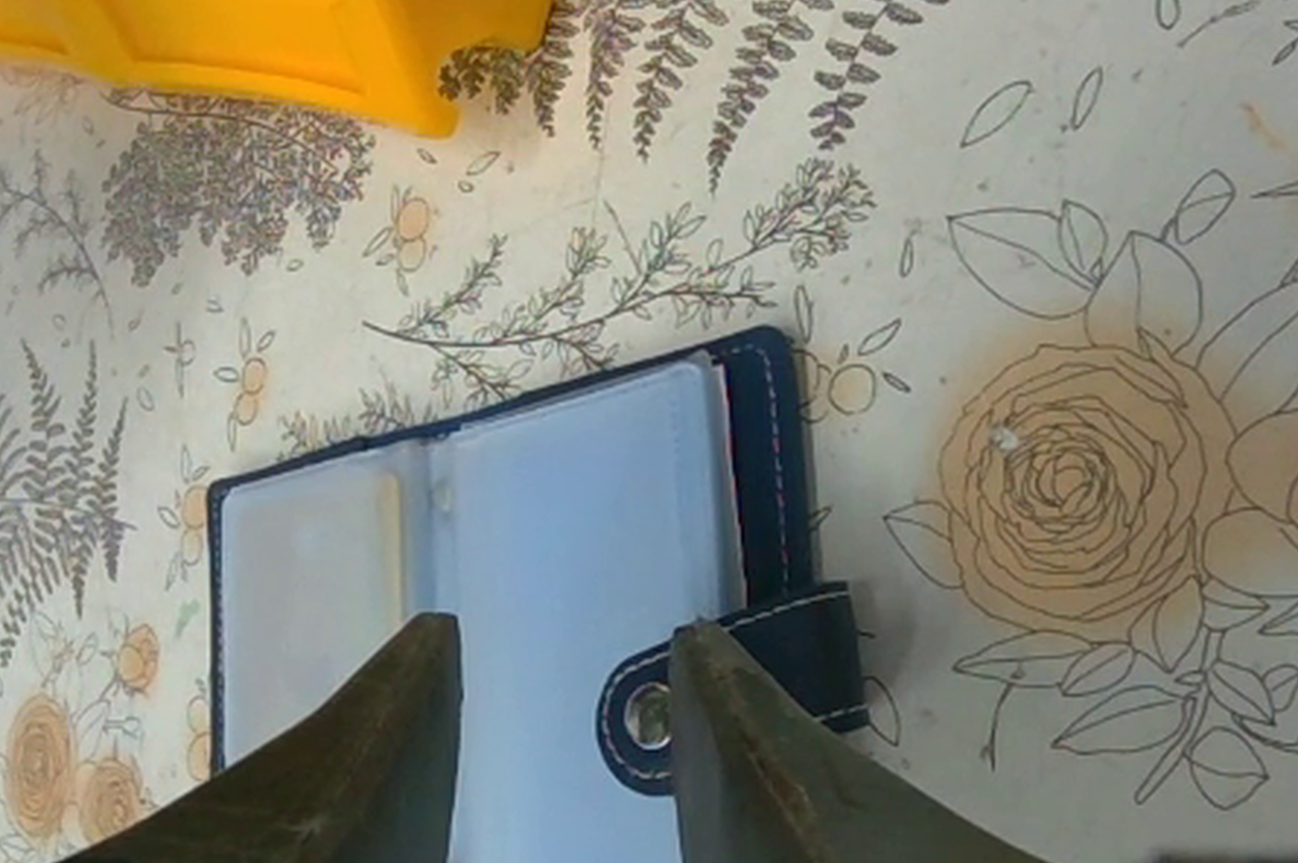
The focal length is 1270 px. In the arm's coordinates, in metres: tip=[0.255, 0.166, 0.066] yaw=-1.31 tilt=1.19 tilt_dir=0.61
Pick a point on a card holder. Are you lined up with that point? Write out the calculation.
Card holder: at (587, 514)
Where the gripper would land, going straight down: (834, 664)
Gap right in the picture ≈ -0.040 m
Gap up in the picture ≈ 0.027 m
Picture right, in the arm's axes = (cos(yaw), sin(yaw)) = (cos(-1.31), sin(-1.31)) = (0.258, -0.966)
Picture up, in the arm's axes = (-sin(yaw), cos(yaw)) = (0.966, 0.258)
Move = gap right × picture right + gap up × picture up = -0.040 × (0.258, -0.966) + 0.027 × (0.966, 0.258) = (0.016, 0.046) m
Target = tip + move = (0.255, 0.166) + (0.016, 0.046) = (0.271, 0.212) m
Length of the move = √(0.016² + 0.046²) = 0.049 m
Lined up (within 0.02 m)? 0.049 ≥ 0.02, so no
